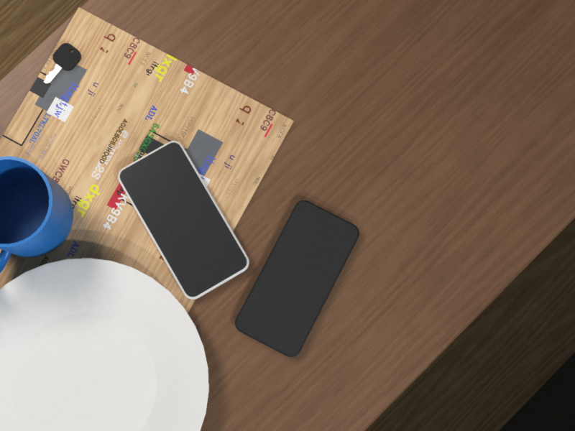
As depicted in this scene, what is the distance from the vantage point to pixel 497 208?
3.372 feet

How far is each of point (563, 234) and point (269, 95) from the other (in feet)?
2.938

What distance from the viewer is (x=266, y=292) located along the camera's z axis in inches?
39.55

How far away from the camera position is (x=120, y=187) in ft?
3.358

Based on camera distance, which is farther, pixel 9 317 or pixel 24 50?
pixel 24 50

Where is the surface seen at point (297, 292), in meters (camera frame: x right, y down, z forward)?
(0.010, 0.076, 1.005)

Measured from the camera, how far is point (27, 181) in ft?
3.343

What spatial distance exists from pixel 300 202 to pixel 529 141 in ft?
0.804

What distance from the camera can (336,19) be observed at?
105.3 cm

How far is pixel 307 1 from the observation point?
1055 mm

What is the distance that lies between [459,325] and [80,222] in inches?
15.57

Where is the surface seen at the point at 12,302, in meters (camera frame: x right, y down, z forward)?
(-0.270, 0.085, 0.989)

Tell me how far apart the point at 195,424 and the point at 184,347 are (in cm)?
7.5

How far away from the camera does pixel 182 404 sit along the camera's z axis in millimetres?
981

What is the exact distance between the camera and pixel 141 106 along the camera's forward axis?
1035 millimetres

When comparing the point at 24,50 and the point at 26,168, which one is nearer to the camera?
the point at 26,168
